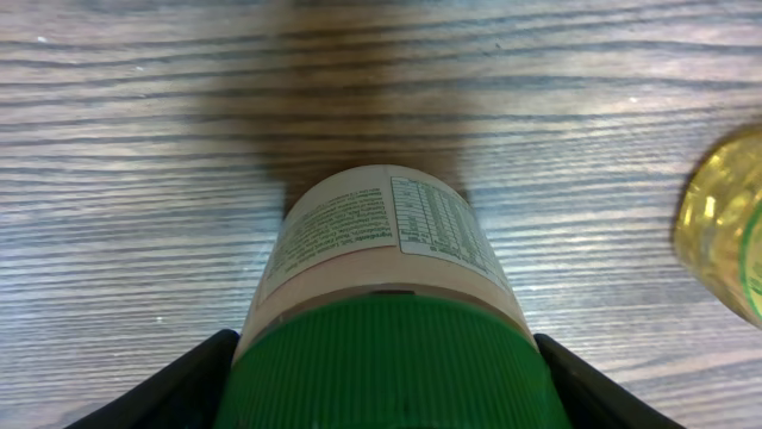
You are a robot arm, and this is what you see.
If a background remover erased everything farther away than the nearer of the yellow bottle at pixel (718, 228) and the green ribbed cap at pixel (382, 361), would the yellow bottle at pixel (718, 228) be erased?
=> yes
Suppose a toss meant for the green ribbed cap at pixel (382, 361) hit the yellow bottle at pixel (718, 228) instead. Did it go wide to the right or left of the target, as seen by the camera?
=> right
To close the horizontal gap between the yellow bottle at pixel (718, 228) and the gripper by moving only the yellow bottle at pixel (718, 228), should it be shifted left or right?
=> left
